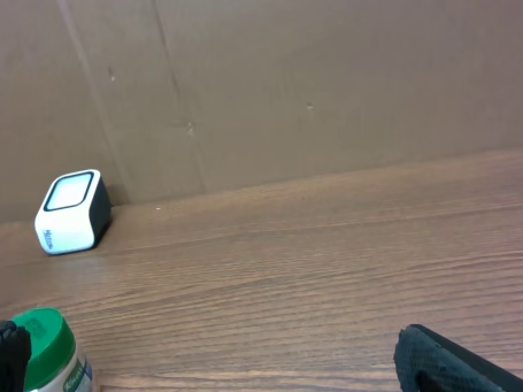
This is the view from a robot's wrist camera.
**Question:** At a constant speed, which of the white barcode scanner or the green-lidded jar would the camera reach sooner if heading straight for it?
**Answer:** the green-lidded jar

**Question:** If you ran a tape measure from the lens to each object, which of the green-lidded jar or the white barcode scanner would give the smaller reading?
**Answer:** the green-lidded jar

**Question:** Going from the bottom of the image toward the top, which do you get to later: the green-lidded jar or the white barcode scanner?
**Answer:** the white barcode scanner

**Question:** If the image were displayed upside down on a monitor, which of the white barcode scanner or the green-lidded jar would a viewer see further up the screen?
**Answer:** the green-lidded jar

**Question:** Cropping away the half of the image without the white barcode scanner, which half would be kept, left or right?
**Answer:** left

